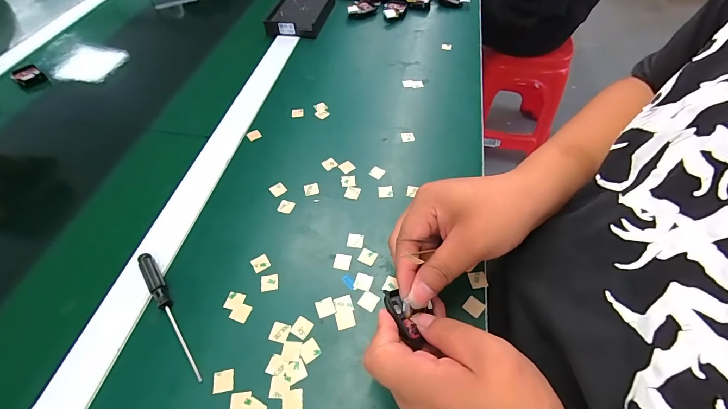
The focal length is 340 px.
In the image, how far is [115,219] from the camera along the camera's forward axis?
361 mm

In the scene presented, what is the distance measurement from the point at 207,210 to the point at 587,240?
13.78 inches

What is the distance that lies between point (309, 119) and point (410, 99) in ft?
0.475

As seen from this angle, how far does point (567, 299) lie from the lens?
9.88 inches

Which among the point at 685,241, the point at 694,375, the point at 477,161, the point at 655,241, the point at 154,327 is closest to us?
the point at 694,375

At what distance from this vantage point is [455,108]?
465 mm

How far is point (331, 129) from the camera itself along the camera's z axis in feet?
1.451

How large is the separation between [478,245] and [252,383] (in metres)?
0.205

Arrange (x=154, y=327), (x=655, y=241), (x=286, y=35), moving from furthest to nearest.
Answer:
(x=286, y=35), (x=154, y=327), (x=655, y=241)

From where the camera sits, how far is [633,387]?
0.196m

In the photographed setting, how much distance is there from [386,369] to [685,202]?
20.1 centimetres

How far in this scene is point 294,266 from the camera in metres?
0.331

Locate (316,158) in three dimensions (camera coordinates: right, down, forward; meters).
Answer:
(-0.057, -0.056, 0.412)

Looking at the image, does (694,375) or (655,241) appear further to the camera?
(655,241)

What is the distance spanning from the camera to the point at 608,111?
0.319 meters

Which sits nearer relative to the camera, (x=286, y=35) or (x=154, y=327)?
(x=154, y=327)

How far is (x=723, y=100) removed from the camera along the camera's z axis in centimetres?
19.6

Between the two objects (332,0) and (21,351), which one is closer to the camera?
(21,351)

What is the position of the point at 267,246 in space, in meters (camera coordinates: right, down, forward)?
(-0.096, 0.042, 0.342)

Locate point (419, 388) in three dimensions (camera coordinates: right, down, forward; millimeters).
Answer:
(33, 109, 204)

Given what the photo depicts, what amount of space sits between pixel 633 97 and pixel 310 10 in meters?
0.507

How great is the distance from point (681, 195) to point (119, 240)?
1.508 feet

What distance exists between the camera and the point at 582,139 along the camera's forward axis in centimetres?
29.7
